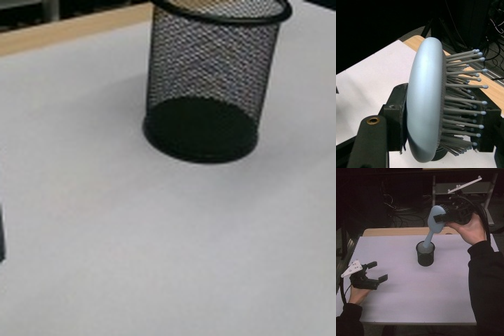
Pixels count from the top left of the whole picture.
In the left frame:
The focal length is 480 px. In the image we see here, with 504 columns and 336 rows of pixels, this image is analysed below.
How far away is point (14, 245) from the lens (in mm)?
243

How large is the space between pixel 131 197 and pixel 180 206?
28 millimetres

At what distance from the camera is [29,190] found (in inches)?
10.89

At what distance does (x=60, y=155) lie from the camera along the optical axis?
30.6 cm

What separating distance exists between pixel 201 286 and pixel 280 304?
0.038 meters

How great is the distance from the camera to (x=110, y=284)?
0.751 ft

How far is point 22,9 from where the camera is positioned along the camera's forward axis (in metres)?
2.074

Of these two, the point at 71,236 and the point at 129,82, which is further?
the point at 129,82

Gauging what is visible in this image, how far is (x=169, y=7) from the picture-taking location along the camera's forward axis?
0.263 meters

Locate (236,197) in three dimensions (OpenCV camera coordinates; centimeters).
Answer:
(4.2, 1.8, 28.8)

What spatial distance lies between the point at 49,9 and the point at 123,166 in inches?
69.16

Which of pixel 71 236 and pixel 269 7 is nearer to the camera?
pixel 71 236

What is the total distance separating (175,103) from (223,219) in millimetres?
79

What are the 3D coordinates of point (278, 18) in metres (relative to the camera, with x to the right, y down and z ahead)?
(0.064, -0.086, 0.266)

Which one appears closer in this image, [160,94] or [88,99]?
[160,94]

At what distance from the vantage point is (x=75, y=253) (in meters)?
0.242

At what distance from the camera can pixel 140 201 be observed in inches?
10.95
